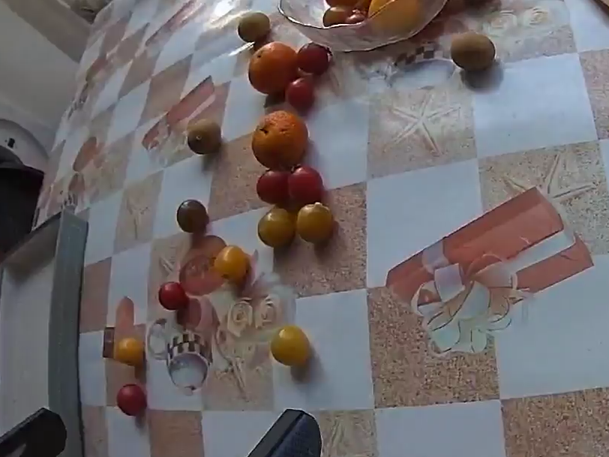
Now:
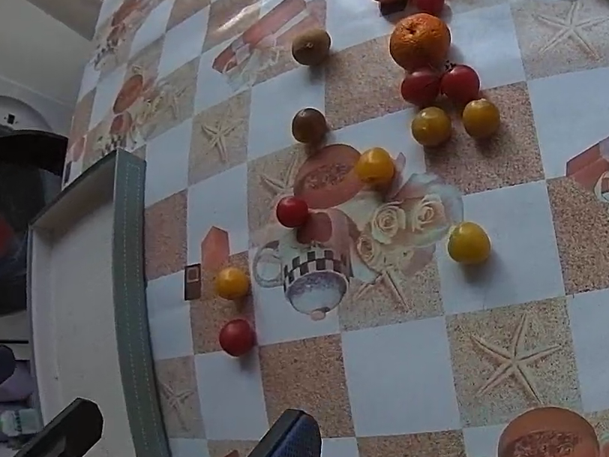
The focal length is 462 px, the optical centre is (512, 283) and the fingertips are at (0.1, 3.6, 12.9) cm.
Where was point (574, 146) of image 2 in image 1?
[399, 253]
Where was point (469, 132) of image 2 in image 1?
[303, 236]
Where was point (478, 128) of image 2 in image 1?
[311, 234]
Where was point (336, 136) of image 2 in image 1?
[213, 227]
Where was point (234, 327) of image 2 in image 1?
[129, 390]
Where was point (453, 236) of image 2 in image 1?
[275, 339]
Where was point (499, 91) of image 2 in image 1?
[341, 191]
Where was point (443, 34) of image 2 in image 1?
[296, 132]
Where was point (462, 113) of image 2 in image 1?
[296, 218]
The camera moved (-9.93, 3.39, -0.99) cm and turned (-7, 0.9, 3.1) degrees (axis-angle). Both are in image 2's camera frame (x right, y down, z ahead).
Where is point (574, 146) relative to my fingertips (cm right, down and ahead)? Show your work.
Same point in image 1: (399, 253)
Lens distortion: small
Without the rotation = (399, 253) rotated by (7, -0.9, -3.1) degrees = (387, 202)
Shift in x = 387 - 574 = -187 px
Pixels from centre = 387 - 512 = -125 px
Depth = (focal length * move right - pixels from centre * move ahead) / shift = (462 * (-9.93) - (-125) * (-0.99)) / (-187) = (-4587.66 - 123.75) / (-187) = -4711.41 / (-187) = 25.2 cm
Right of the camera ≈ 3.5 cm
Down from the camera ≈ -7.7 cm
Offset = (right, down, depth) - fingertips = (3.5, -7.7, 25.2) - (0.1, 3.6, 12.9) = (3.4, -11.3, 12.3) cm
Between the fingers? no
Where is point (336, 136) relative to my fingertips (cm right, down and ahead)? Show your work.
Same point in image 1: (213, 227)
Lens distortion: too large to triangulate
Estimated depth ≈ 26.7 cm
Right of the camera ≈ -11.1 cm
Down from the camera ≈ -9.3 cm
Offset = (right, down, depth) - fingertips = (-11.1, -9.3, 26.7) - (0.1, 3.6, 12.9) = (-11.2, -12.9, 13.8) cm
Between the fingers? no
